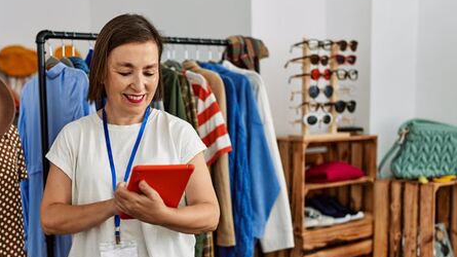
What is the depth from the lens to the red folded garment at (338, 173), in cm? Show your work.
Edge pixels: (305, 177), (363, 171)
Physical size parallel to the image plane ≈ 26.2 cm
Apparent size = √((363 - 305)² + (177 - 171)²) = 58 px
Focal length ≈ 590 px
Depth = focal length × physical size / apparent size = 590 × 26.2 / 58 = 266.5 cm
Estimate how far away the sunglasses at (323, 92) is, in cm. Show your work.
Edge pixels: (290, 92), (351, 92)
Physical size parallel to the image plane ≈ 27.0 cm
Apparent size = 351 - 290 = 61 px
Depth = focal length × physical size / apparent size = 590 × 27.0 / 61 = 261.1 cm
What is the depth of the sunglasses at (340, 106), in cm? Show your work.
Edge pixels: (327, 104), (356, 103)
Physical size parallel to the image plane ≈ 13.1 cm
Apparent size = √((356 - 327)² + (104 - 103)²) = 29 px
Depth = focal length × physical size / apparent size = 590 × 13.1 / 29 = 266.5 cm
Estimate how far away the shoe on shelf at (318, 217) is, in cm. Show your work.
Edge pixels: (303, 218), (333, 218)
Physical size parallel to the image plane ≈ 13.4 cm
Apparent size = 333 - 303 = 30 px
Depth = focal length × physical size / apparent size = 590 × 13.4 / 30 = 263.5 cm
